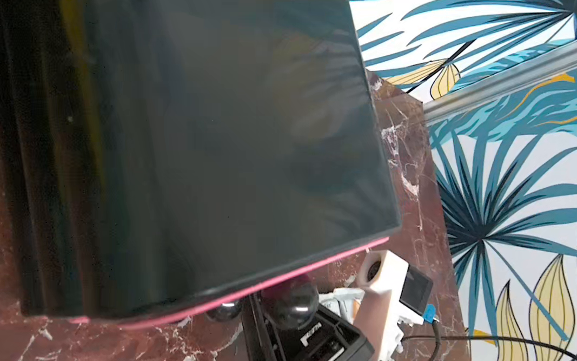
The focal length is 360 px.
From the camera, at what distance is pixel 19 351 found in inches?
8.21

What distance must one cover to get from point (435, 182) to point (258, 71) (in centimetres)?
71.1

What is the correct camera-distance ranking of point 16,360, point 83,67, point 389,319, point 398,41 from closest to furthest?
point 83,67
point 16,360
point 389,319
point 398,41

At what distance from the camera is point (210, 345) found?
1.024 ft

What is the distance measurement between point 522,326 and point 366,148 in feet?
2.257

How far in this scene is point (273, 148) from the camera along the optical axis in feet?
0.533

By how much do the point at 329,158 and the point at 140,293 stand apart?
0.371ft

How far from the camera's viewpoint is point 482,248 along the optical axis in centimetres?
78.9

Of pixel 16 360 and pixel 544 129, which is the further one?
pixel 544 129

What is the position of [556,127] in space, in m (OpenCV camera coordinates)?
(0.477, -0.088, 0.739)

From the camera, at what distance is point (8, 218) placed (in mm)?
222

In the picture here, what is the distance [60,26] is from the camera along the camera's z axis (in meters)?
0.129

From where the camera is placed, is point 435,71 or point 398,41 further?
point 435,71

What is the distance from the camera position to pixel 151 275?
0.113 meters

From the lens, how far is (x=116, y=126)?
12.2 cm

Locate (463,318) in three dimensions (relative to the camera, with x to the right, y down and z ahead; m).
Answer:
(0.352, 0.267, 0.796)

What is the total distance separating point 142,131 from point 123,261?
4.3 cm

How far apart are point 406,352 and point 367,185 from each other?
0.442 m

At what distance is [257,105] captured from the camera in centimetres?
16.2

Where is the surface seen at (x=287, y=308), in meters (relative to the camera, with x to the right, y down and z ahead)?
(-0.001, 0.061, 0.182)

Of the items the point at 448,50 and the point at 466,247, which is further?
the point at 466,247

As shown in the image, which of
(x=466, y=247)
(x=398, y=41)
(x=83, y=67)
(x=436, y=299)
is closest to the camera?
(x=83, y=67)

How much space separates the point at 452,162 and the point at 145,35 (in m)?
0.822
